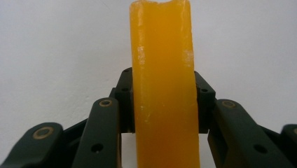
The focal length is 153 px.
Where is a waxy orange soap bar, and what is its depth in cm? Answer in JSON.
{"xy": [162, 87], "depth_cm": 7.8}
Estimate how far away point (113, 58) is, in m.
0.14
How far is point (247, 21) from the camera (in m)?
0.15
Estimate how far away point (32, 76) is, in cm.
14.4
